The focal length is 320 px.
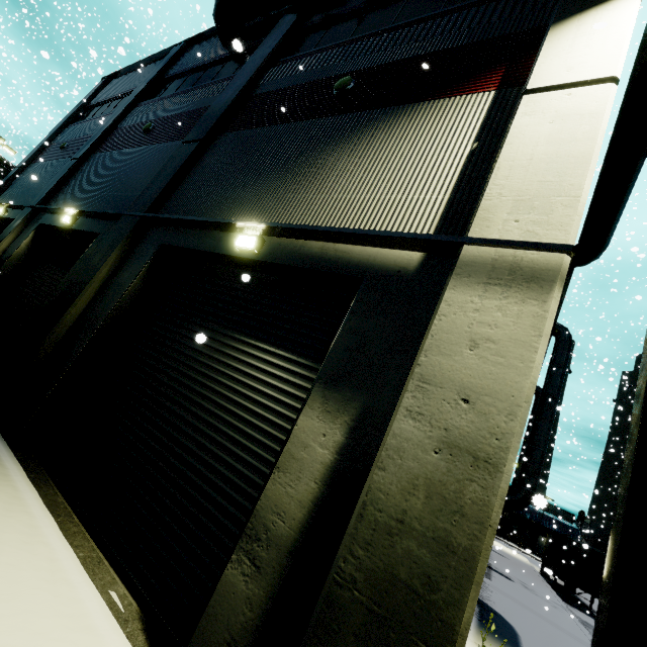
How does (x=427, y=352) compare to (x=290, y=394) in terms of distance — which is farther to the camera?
(x=290, y=394)

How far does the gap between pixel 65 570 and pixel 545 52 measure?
8.62 metres

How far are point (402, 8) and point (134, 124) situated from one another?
1011cm

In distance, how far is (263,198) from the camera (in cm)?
602

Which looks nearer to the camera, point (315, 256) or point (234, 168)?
point (315, 256)

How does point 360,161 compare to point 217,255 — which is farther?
point 217,255

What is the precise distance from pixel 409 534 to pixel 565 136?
438 centimetres

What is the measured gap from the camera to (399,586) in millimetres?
2348

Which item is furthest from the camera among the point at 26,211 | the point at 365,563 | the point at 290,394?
the point at 26,211

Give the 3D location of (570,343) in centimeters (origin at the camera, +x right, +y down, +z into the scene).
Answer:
(1651, 132, 2161)

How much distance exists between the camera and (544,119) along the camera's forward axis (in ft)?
12.7

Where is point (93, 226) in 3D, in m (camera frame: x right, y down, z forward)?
(-6.37, -2.67, 8.95)

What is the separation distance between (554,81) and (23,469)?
945 centimetres

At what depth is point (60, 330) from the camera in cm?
662

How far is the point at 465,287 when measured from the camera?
3252 millimetres

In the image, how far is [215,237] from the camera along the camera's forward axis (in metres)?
6.07

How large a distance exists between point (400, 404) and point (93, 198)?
11.6 metres

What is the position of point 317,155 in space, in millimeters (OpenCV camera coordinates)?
(-102, -3097, 5953)

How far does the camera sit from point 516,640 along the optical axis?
8453mm

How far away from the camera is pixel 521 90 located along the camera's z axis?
4.56 metres

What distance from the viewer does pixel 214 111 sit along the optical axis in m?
8.70

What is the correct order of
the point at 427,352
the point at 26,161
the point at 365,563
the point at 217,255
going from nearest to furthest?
the point at 365,563, the point at 427,352, the point at 217,255, the point at 26,161

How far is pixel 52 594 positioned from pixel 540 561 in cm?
6995
